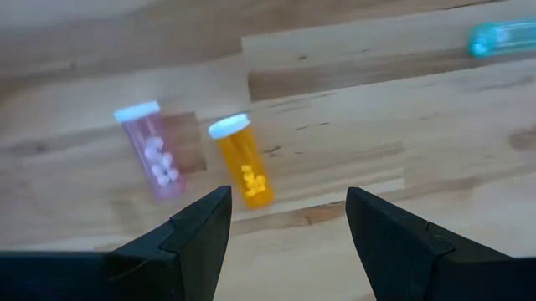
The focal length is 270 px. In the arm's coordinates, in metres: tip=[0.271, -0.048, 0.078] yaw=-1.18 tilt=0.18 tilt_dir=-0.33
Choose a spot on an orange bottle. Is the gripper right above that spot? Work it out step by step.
Orange bottle: at (243, 160)
Where the gripper would land: (267, 149)
Error right in the picture ≈ -0.019 m
Error up in the picture ≈ -0.005 m
Picture right, in the arm's axes = (cos(yaw), sin(yaw)) = (cos(-1.18), sin(-1.18)) = (0.381, -0.925)
Picture up, in the arm's axes = (-sin(yaw), cos(yaw)) = (0.925, 0.381)
Move = error right * picture right + error up * picture up = -0.019 * (0.381, -0.925) + (-0.005) * (0.925, 0.381) = (-0.012, 0.016) m
Target = tip + move = (0.271, -0.048) + (-0.012, 0.016) = (0.259, -0.032) m
Length of the move = sqrt((-0.012)^2 + 0.016^2) = 0.02000 m
Lined up (within 0.02 m)? 0.02000 >= 0.02, so no
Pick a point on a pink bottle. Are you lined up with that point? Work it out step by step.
Pink bottle: at (152, 154)
Where the gripper would land: (267, 149)
Error right in the picture ≈ -0.083 m
Error up in the picture ≈ 0.002 m
Picture right, in the arm's axes = (cos(yaw), sin(yaw)) = (cos(-1.18), sin(-1.18)) = (0.381, -0.925)
Picture up, in the arm's axes = (-sin(yaw), cos(yaw)) = (0.925, 0.381)
Move = error right * picture right + error up * picture up = -0.083 * (0.381, -0.925) + 0.002 * (0.925, 0.381) = (-0.030, 0.078) m
Target = tip + move = (0.271, -0.048) + (-0.030, 0.078) = (0.241, 0.030) m
Length of the move = sqrt((-0.030)^2 + 0.078^2) = 0.084 m
Lined up (within 0.02 m)? 0.084 >= 0.02, so no
